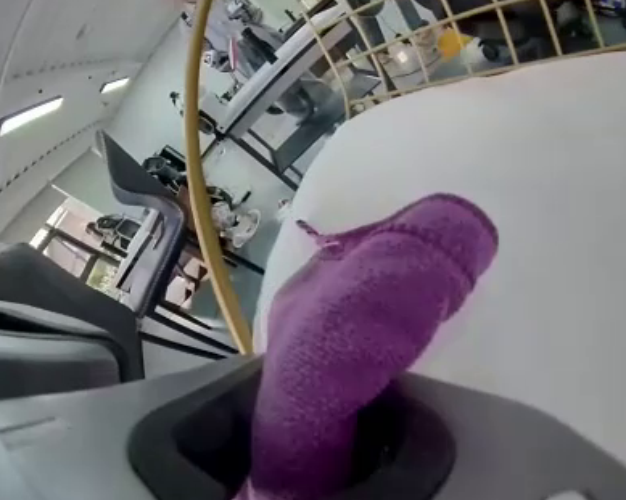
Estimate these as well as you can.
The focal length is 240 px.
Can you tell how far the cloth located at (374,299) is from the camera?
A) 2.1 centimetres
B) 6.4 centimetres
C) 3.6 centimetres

B

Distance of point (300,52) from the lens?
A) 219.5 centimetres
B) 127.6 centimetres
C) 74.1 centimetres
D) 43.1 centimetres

C

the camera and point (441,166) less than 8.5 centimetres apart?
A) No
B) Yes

A

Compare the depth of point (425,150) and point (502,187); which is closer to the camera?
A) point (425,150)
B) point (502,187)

B

